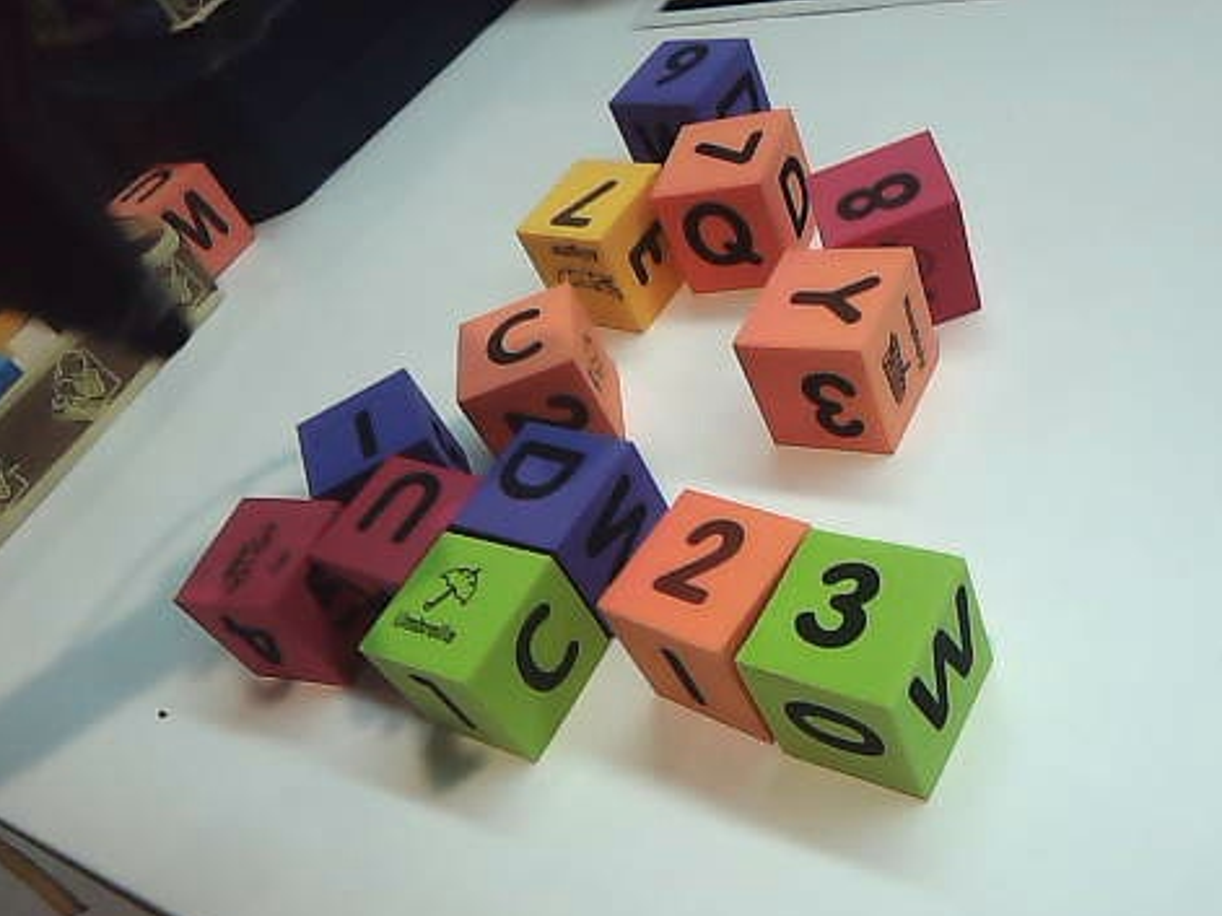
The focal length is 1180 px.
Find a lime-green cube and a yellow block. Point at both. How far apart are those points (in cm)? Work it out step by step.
Lime-green cube: at (865, 652), depth ≈ 31.4 cm
Yellow block: at (595, 237), depth ≈ 48.6 cm
Gap across the image ≈ 18.8 cm
Depth gap = 48.6 - 31.4 = 17.2 cm
Total distance = √(gap across the image² + depth gap²) = √(18.8² + 17.2²) = 25.5 cm
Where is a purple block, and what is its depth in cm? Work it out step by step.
Pixel: (691, 81)
Edges: (619, 123), (751, 57)
Apparent span = √((751 - 619)² + (123 - 57)²) = 148 px
True span ≈ 6.7 cm
Depth = focal length × true span / apparent span = 1180 × 6.7 / 148 = 53.4 cm
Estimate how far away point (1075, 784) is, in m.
0.324
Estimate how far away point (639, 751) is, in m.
0.383
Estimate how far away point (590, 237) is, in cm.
48.7
